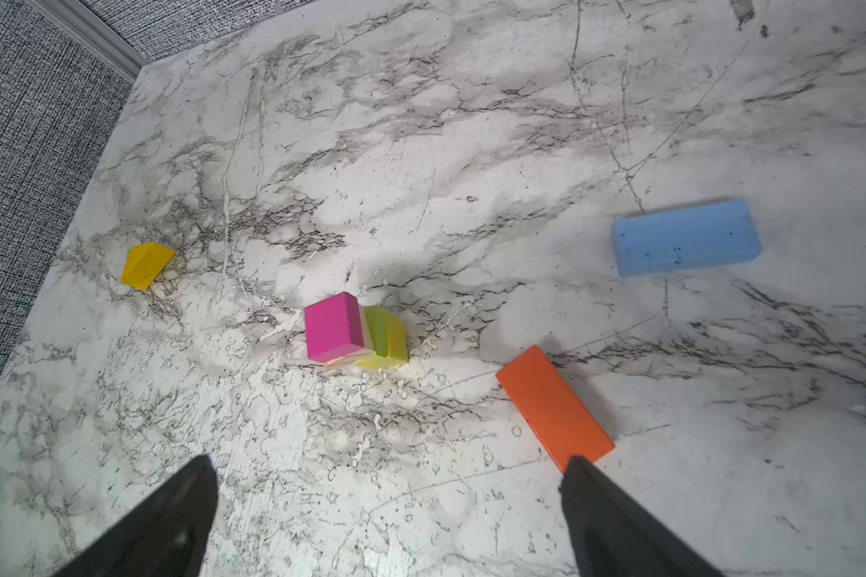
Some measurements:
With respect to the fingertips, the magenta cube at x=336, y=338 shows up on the left side of the frame.
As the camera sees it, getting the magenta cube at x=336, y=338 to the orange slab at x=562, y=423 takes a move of 12.1cm to the right, 4.1cm down and 0.6cm back.
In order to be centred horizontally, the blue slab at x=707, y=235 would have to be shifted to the left.
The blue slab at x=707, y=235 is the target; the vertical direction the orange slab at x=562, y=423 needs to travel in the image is up.
